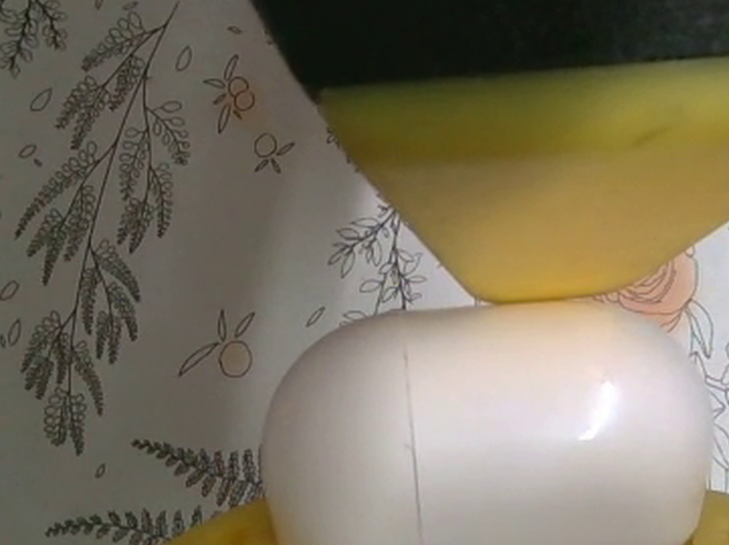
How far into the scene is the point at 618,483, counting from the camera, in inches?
Looks like 2.6in.
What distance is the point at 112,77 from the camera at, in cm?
It's roughly 20.5cm from the lens.
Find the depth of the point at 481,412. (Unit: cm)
Maybe 6.6cm.
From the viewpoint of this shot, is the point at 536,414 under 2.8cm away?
nope
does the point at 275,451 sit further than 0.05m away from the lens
yep
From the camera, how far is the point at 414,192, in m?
Roughly 0.049m.
